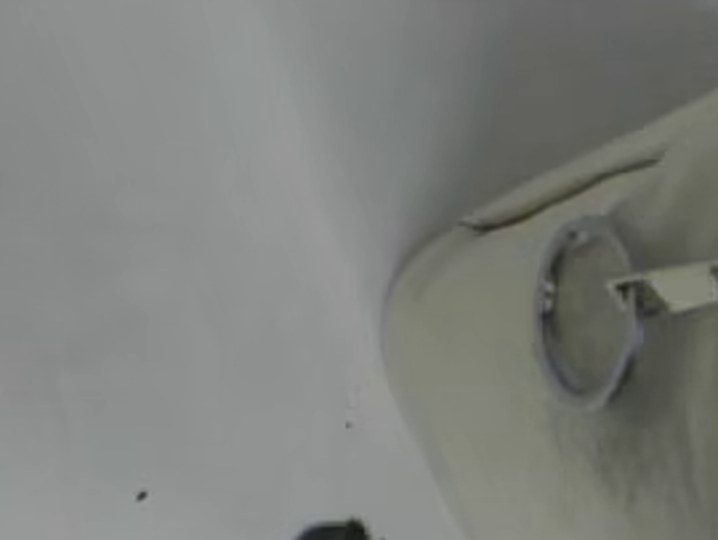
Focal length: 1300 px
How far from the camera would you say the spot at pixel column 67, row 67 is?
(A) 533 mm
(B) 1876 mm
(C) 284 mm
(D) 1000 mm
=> C
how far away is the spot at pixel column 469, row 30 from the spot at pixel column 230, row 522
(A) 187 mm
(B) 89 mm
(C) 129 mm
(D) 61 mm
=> C
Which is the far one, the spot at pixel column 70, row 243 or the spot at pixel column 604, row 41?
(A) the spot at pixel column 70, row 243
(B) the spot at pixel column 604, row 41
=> B
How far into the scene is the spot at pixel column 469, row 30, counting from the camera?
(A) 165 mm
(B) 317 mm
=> B
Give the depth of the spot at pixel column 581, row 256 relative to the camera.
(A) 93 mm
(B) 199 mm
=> B
